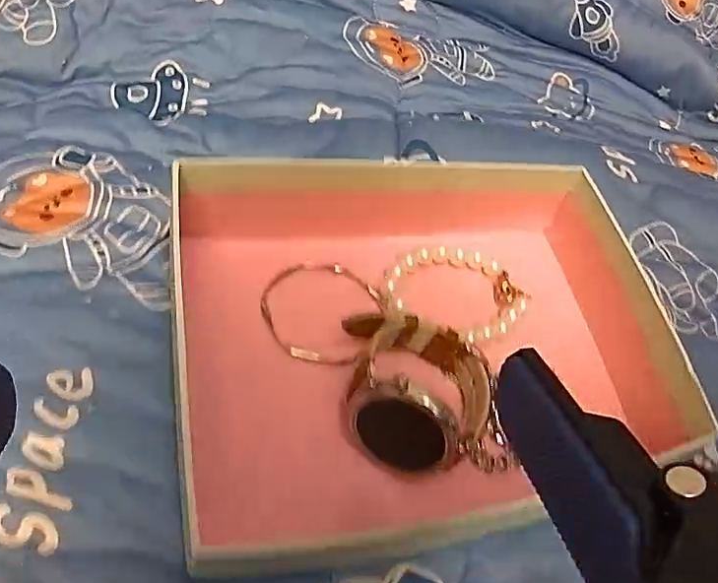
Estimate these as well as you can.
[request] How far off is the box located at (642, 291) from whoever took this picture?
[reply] 251 mm
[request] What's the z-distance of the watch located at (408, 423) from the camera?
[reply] 205 mm
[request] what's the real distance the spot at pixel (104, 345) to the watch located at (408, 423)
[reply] 117 mm
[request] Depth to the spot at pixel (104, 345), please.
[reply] 218 mm
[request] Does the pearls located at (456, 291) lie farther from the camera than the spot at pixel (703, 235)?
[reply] no
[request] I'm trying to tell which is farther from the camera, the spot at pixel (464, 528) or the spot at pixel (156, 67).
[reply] the spot at pixel (156, 67)
